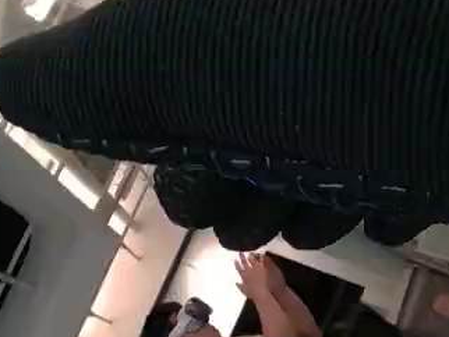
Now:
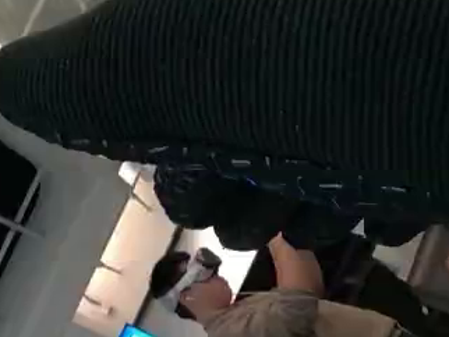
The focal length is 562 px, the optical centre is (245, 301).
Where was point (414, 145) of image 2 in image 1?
on the gripper
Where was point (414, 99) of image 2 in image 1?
on the gripper
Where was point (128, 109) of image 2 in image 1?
on the gripper
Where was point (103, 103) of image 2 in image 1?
on the gripper
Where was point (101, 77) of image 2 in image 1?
on the gripper
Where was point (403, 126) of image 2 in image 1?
on the gripper
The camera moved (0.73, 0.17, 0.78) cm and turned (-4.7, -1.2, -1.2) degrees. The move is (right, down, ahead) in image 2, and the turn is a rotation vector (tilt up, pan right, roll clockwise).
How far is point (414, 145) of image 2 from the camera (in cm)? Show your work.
Match in image 1: it moves with the camera, so can't triangulate
Depth ≈ 6.5 cm
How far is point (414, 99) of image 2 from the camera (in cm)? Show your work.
Match in image 1: it moves with the camera, so can't triangulate
Depth ≈ 6.3 cm
